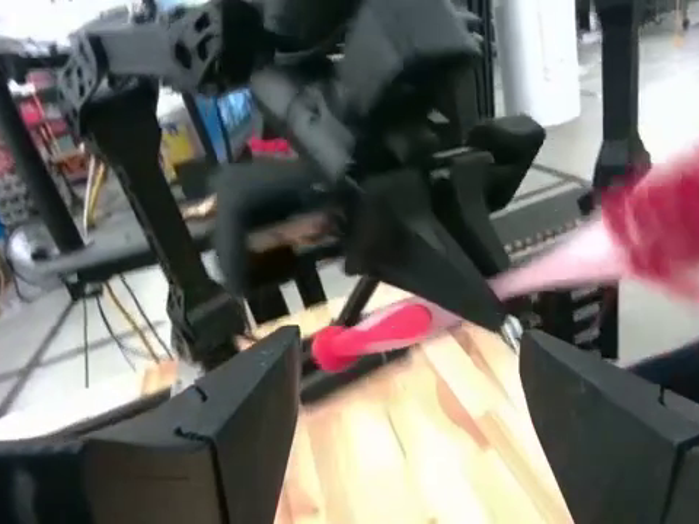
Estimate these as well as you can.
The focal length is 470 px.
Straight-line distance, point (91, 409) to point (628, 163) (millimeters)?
I get 841 mm.

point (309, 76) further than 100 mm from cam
yes

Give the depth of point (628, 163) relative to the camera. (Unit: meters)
Depth: 0.615 m.

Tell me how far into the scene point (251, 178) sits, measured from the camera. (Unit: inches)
The depth is 7.2 in.

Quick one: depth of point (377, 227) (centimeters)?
Somewhere near 20.6 cm.

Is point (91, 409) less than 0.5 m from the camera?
no

